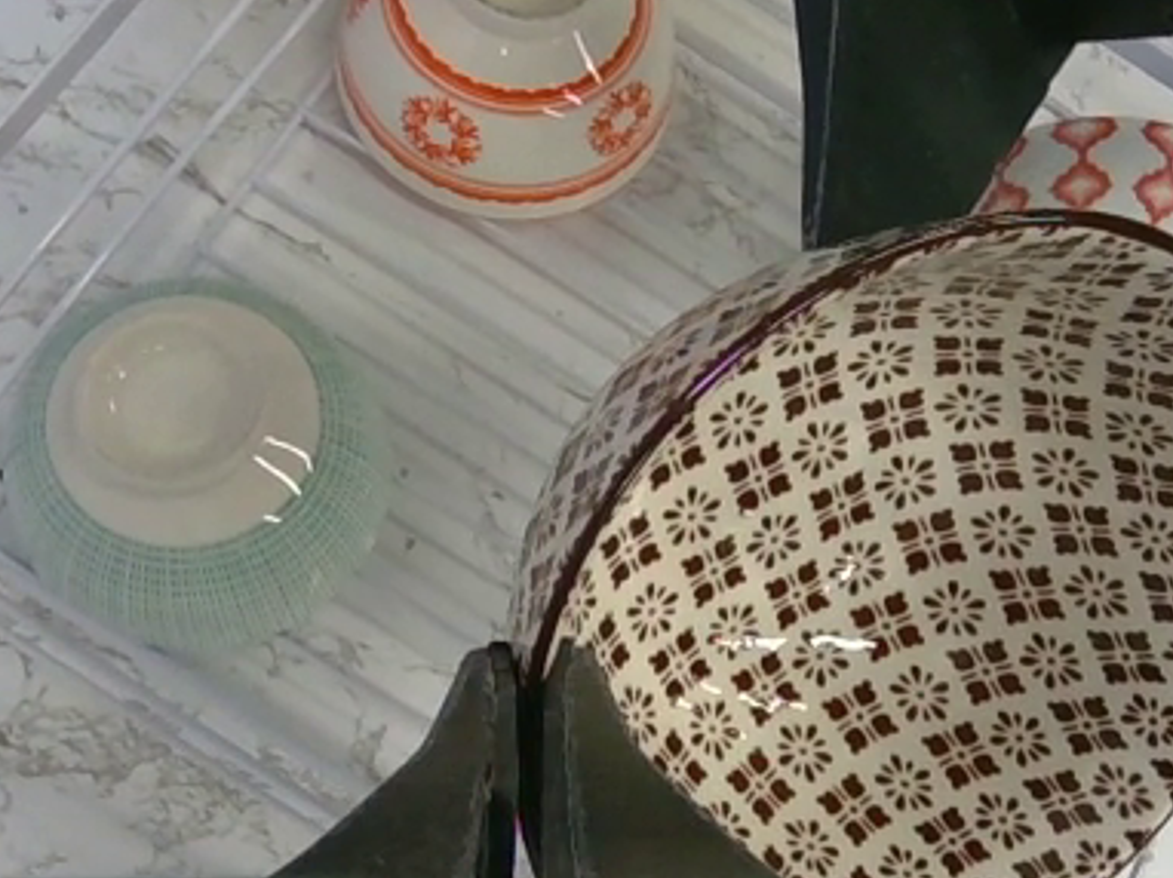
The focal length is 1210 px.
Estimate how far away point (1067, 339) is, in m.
0.164
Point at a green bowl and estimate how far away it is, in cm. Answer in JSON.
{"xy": [185, 597], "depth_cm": 32.1}
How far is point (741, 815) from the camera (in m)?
0.188
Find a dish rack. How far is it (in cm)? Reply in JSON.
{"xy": [179, 142], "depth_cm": 40.5}
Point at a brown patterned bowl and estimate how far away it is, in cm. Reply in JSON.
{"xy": [916, 541], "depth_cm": 18.9}
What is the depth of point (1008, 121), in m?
0.206
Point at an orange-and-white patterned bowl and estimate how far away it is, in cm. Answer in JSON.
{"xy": [508, 35], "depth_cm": 34.7}
